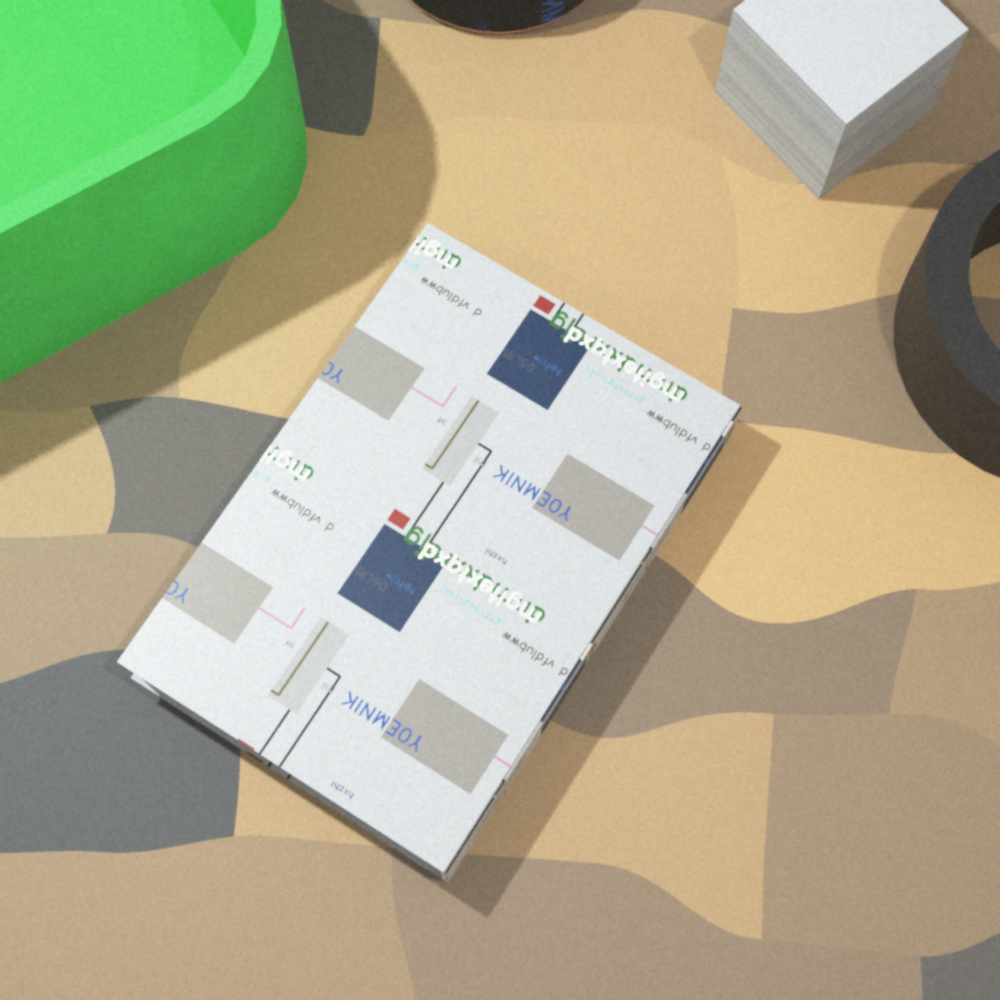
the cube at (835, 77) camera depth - 0.601 m
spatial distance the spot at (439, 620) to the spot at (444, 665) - 0.014 m
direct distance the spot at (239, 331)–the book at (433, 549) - 0.107 m
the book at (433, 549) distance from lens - 0.584 m
